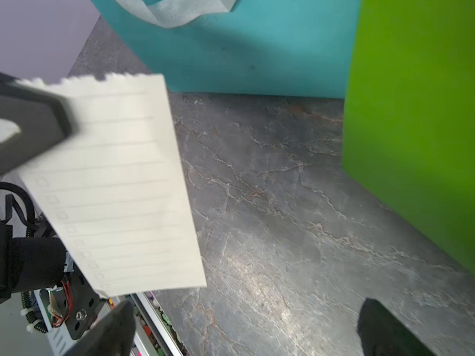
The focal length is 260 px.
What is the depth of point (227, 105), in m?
0.302
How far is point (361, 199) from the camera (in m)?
0.216
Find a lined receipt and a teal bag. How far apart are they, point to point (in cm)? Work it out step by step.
Lined receipt: at (107, 186), depth ~ 11.9 cm
Teal bag: at (274, 47), depth ~ 20.8 cm
Gap in the image plane ~ 12.8 cm
Depth gap = 20.8 - 11.9 = 8.9 cm
Distance = sqrt(gap in the image plane**2 + depth gap**2) = sqrt(12.8**2 + 8.9**2) = 15.6 cm
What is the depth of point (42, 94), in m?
0.102
